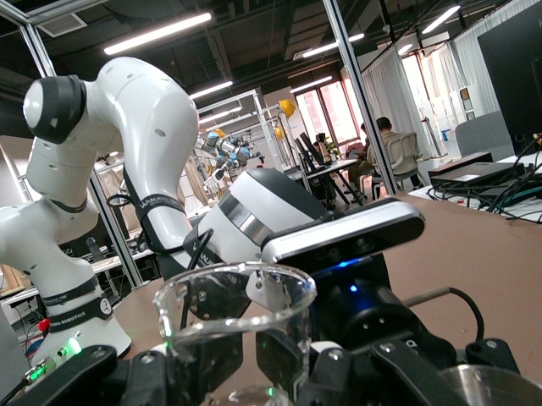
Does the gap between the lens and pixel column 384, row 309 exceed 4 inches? Yes
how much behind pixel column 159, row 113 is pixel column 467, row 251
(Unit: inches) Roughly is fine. 9 inches
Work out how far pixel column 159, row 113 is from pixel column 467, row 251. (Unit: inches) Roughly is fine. 25 inches
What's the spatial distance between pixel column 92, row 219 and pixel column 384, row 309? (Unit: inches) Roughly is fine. 30 inches
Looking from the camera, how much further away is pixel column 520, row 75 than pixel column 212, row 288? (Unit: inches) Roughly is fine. 28 inches
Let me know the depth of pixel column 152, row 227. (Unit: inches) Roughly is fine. 15 inches
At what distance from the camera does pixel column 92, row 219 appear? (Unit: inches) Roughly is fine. 31 inches
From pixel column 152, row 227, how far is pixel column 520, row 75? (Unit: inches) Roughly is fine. 38 inches
